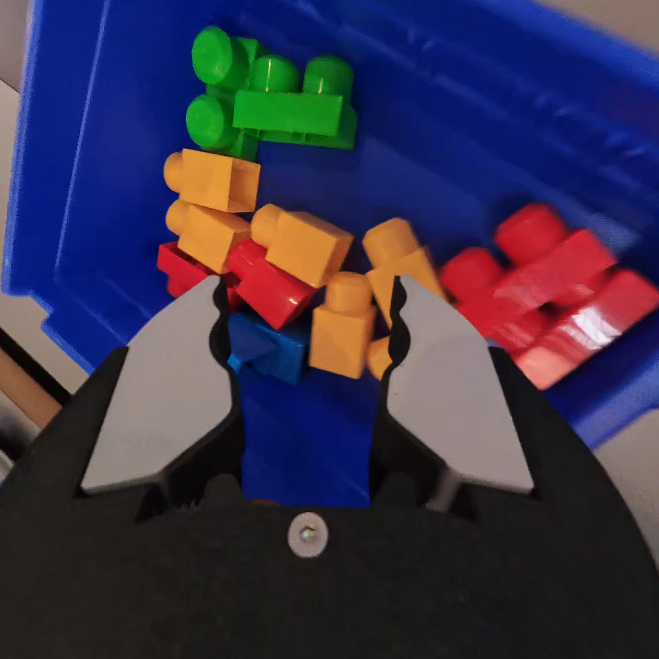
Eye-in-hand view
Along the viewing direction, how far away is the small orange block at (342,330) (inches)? 8 in
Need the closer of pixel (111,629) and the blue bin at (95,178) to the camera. pixel (111,629)
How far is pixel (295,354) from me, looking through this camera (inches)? 8 in
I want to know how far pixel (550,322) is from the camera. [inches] 6 in
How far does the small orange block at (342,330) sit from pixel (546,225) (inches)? 4 in
